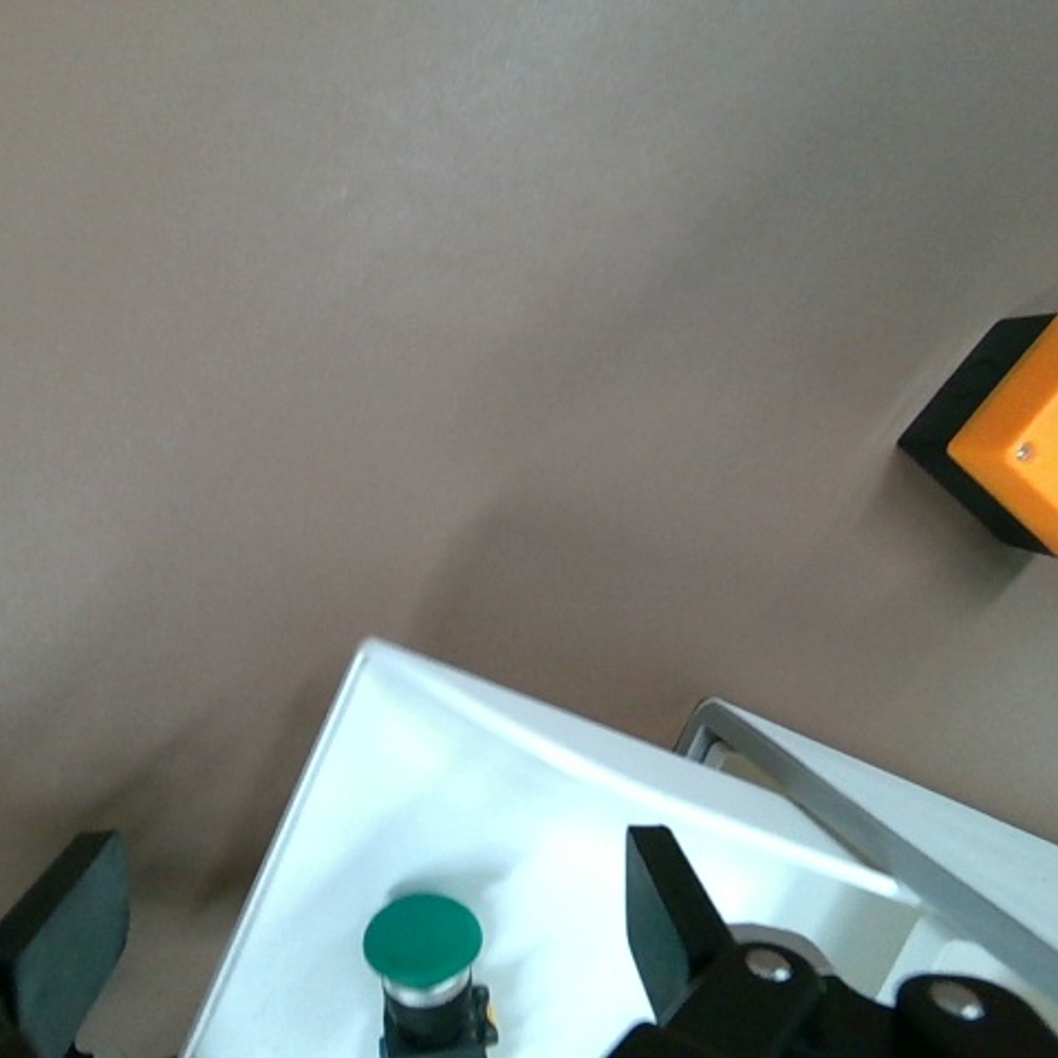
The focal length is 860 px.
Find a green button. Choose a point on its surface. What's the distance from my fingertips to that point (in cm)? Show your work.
Where the fingertips would meet: at (374, 843), depth: about 16.4 cm
Green button: at (422, 942), depth: about 26.6 cm
Ahead = object depth - fingertip depth = 26.6 - 16.4 = 10.2 cm
Right of the fingertips: about 0.8 cm
Down from the fingertips: about 6.9 cm
Straight-line distance = sqrt(ahead^2 + right^2 + down^2) = sqrt(10.2^2 + 0.8^2 + 6.9^2) = 12.3 cm
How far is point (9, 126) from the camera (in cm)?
31.0
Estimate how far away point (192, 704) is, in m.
0.354
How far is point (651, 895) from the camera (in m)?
0.129
